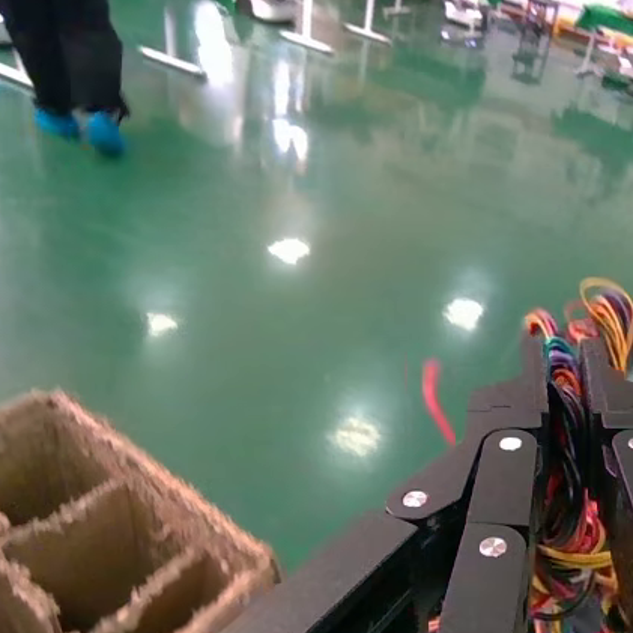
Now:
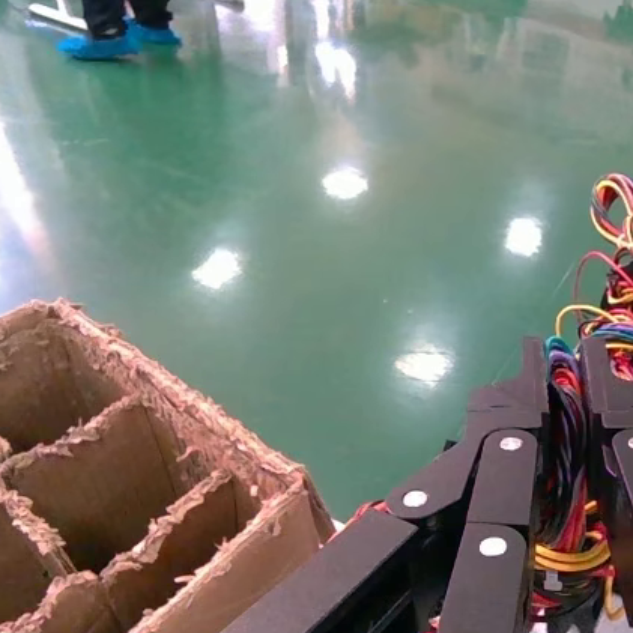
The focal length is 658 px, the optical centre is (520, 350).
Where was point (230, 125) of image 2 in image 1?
[184, 192]
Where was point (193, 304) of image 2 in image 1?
[125, 367]
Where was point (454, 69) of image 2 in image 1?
[406, 152]
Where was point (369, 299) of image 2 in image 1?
[311, 373]
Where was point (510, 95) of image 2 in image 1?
[459, 183]
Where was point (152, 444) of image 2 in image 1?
[129, 523]
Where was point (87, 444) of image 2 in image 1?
[77, 522]
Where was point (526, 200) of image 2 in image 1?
[470, 284]
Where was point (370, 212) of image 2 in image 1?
[314, 285]
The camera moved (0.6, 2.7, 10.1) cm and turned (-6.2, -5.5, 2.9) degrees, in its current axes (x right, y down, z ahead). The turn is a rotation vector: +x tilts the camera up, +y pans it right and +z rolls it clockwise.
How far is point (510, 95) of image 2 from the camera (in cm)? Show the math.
Match in image 1: (459, 183)
Lens distortion: small
Corrected for the turn = (459, 183) rotated by (6.2, 5.5, -2.9) degrees = (511, 108)
Shift in y = 108 − 95 = 13 px
Pixels from centre = 108 − 350 = -242 px
Depth = (focal length × move down − pixels from centre × move ahead) ÷ shift = (658 × 2.7 − (-242) × 10.1) ÷ 13 = (1776.6 − (-2444.2)) ÷ 13 = 4220.8 ÷ 13 = 324.7 cm
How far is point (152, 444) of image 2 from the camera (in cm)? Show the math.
Match in image 1: (129, 523)
Lens distortion: small
Corrected for the turn = (129, 523) rotated by (6.2, 5.5, -2.9) degrees = (224, 459)
Shift in x = 224 − 152 = 72 px
Pixels from centre = 224 − 520 = -296 px
Depth = (focal length × move right − pixels from centre × move ahead) ÷ shift = (658 × 0.6 − (-296) × 10.1) ÷ 72 = (394.8 − (-2989.6)) ÷ 72 = 3384.4 ÷ 72 = 47.0 cm
